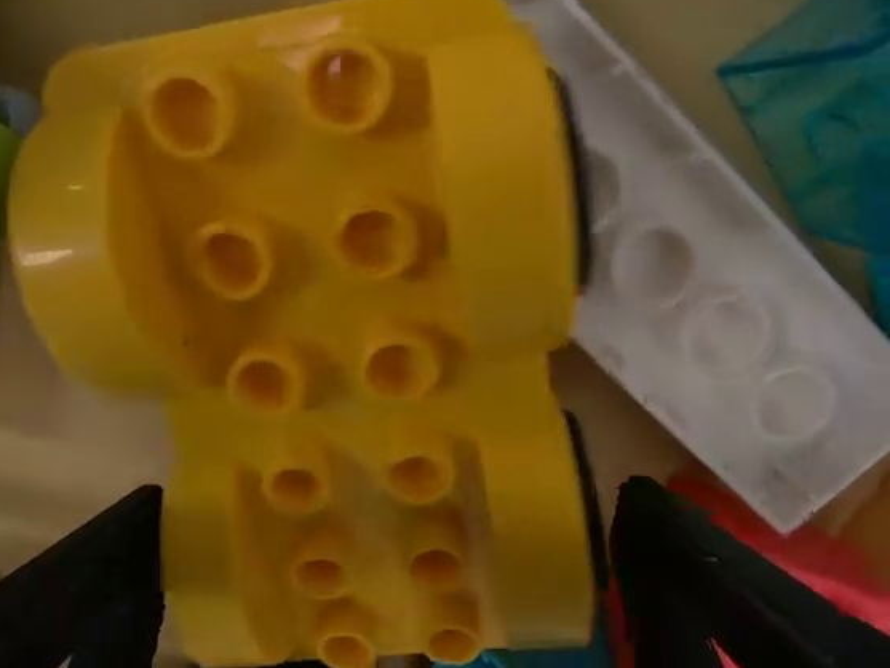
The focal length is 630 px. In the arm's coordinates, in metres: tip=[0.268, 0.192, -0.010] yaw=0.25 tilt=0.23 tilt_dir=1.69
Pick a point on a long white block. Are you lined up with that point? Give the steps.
Long white block: pixel (699, 269)
Where the gripper would land: (395, 517)
Gap right in the picture ≈ 0.047 m
Gap up in the picture ≈ 0.037 m
Picture right, in the arm's axes = (cos(yaw), sin(yaw)) = (cos(0.25), sin(0.25)) = (0.969, 0.247)
Picture up, in the arm's axes = (-sin(yaw), cos(yaw)) = (-0.247, 0.969)
Move = gap right * picture right + gap up * picture up = 0.047 * (0.969, 0.247) + 0.037 * (-0.247, 0.969) = (0.036, 0.047) m
Goal = tip + move = (0.268, 0.192) + (0.036, 0.047) = (0.304, 0.239) m
Distance to move = sqrt(0.036^2 + 0.047^2) = 0.059 m
Lined up (within 0.02 m)? 0.059 >= 0.02, so no
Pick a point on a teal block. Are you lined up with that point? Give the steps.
Teal block: pixel (826, 109)
Where the gripper would land: (395, 517)
Gap right in the picture ≈ 0.062 m
Gap up in the picture ≈ 0.060 m
Picture right, in the arm's axes = (cos(yaw), sin(yaw)) = (cos(0.25), sin(0.25)) = (0.969, 0.247)
Picture up, in the arm's axes = (-sin(yaw), cos(yaw)) = (-0.247, 0.969)
Move = gap right * picture right + gap up * picture up = 0.062 * (0.969, 0.247) + 0.060 * (-0.247, 0.969) = (0.045, 0.073) m
Goal = tip + move = (0.268, 0.192) + (0.045, 0.073) = (0.313, 0.265) m
Distance to move = sqrt(0.045^2 + 0.073^2) = 0.086 m
Lined up (within 0.02 m)? 0.086 >= 0.02, so no
